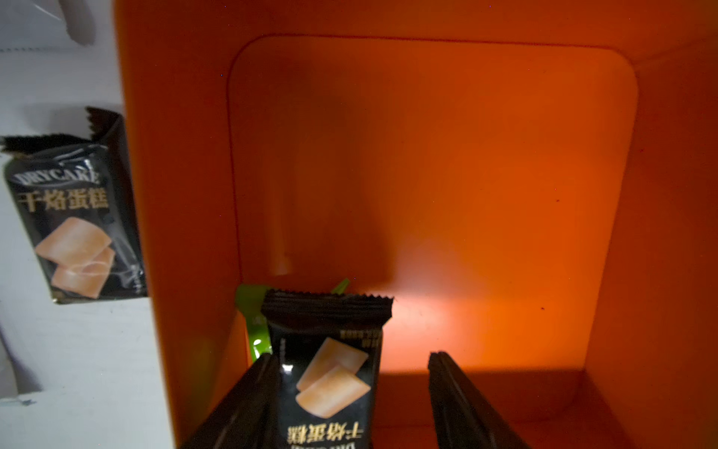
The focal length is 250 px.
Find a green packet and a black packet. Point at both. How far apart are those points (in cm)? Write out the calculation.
Green packet: at (263, 343), depth ≈ 10.2 cm
Black packet: at (66, 173), depth ≈ 9.5 cm
Gap in the image plane ≈ 9.6 cm
Depth gap = 10.2 − 9.5 = 0.7 cm
Straight-line distance = √(gap in the image plane² + depth gap²) = √(9.6² + 0.7²) = 9.6 cm
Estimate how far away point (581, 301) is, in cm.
13.2
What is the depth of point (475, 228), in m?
0.123
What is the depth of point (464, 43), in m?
0.107
